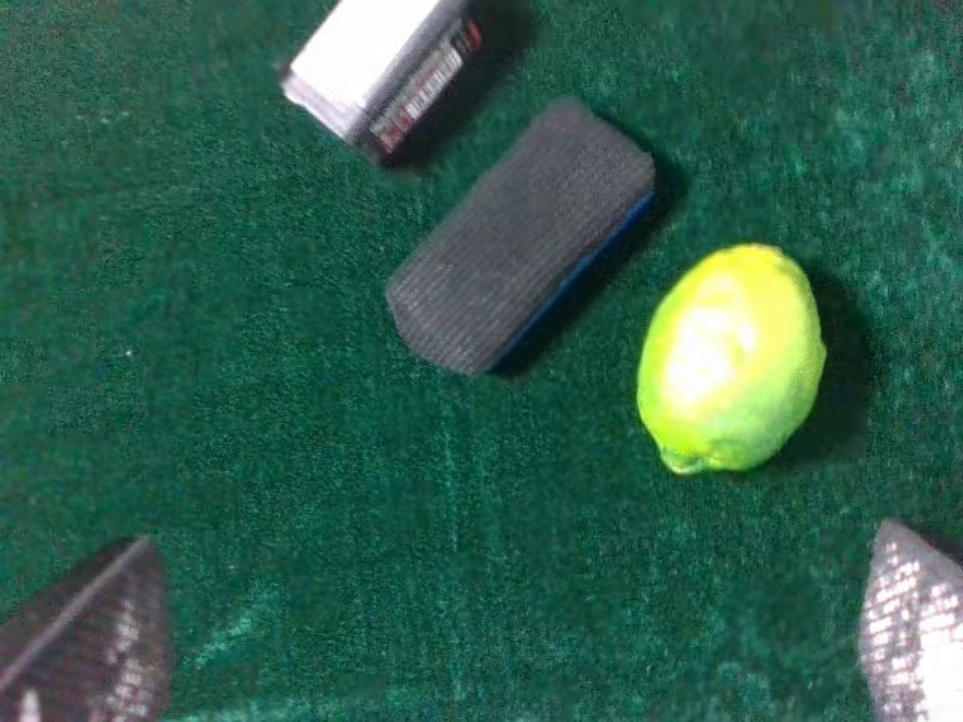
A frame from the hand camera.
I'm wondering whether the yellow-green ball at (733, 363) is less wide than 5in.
yes
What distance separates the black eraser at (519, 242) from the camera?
36.0cm
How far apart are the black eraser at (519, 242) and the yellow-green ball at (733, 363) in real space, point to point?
9.7cm
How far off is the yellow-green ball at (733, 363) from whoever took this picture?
31.2cm
